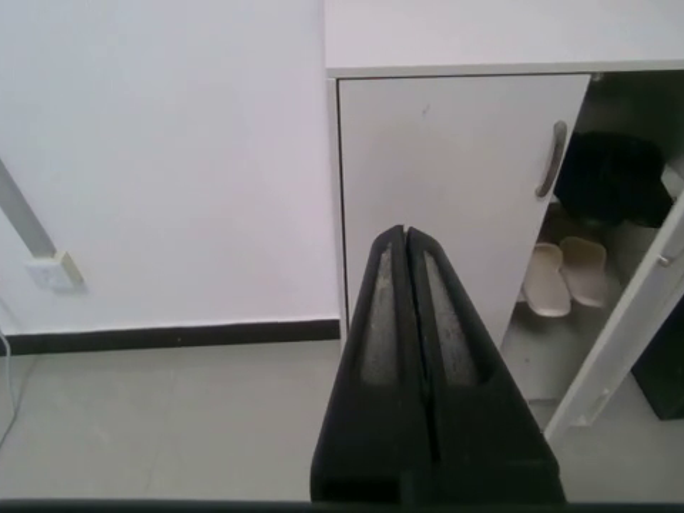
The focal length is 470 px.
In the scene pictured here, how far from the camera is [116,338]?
1.244m

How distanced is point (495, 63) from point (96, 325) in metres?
1.154

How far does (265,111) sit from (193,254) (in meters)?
0.392

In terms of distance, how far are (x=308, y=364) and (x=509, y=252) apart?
2.327 feet

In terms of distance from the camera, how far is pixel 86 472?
1.065 meters

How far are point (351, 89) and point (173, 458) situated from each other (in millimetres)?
952

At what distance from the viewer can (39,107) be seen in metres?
0.838

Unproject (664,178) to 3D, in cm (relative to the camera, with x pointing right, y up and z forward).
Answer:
(53.0, 12.8, 73.6)

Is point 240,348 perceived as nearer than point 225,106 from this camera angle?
No

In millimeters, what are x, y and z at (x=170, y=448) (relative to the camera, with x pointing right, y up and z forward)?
(-396, -444, 1094)

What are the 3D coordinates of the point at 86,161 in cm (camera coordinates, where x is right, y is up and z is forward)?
(-48.2, 17.9, 90.9)

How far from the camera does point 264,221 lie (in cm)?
101.5

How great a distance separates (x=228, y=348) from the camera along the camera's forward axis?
127.3 centimetres

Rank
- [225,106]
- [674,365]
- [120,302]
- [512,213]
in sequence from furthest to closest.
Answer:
[120,302] → [674,365] → [225,106] → [512,213]

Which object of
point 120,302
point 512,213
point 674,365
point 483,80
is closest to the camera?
point 483,80

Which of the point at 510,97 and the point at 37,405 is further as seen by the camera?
the point at 37,405

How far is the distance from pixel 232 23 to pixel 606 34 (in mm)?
543

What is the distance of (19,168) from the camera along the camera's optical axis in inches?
36.06

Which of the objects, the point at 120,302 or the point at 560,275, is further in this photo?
the point at 120,302

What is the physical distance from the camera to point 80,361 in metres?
1.262

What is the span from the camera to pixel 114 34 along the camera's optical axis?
761mm

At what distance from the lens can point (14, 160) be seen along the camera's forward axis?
90.4 cm

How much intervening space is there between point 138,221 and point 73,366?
0.516 m
